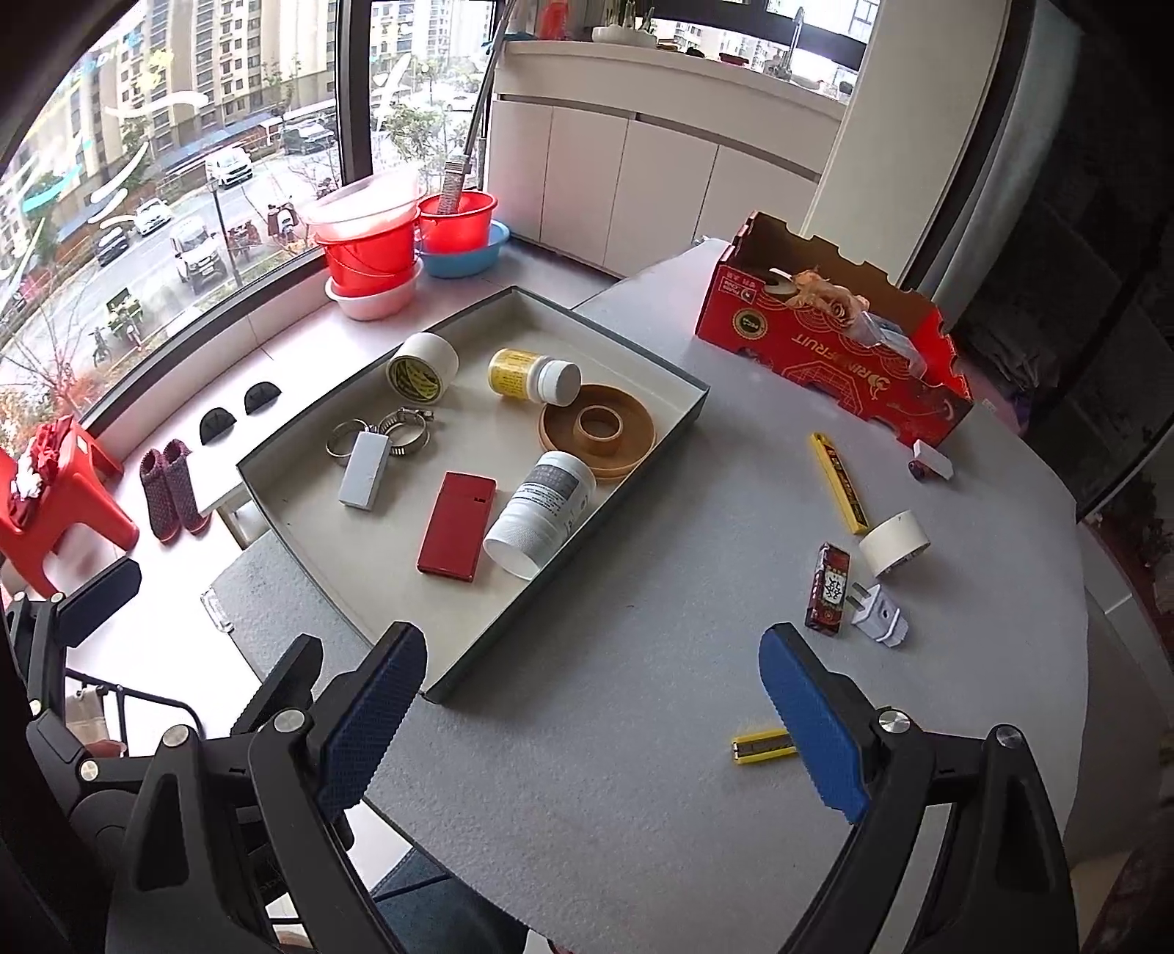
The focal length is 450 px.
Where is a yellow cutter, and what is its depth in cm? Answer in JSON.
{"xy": [837, 481], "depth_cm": 33.3}
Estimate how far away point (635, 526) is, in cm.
29.3
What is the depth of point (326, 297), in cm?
124.0
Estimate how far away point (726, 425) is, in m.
0.359
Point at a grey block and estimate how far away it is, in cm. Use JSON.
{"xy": [364, 470], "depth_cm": 26.4}
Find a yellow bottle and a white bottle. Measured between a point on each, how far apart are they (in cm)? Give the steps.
Yellow bottle: at (531, 376), depth ≈ 29.6 cm
White bottle: at (539, 509), depth ≈ 24.1 cm
Difference in the image plane ≈ 8.9 cm
Depth difference = 29.6 - 24.1 = 5.5 cm
Total distance = √(difference in the image plane² + depth difference²) = √(8.9² + 5.5²) = 10.5 cm
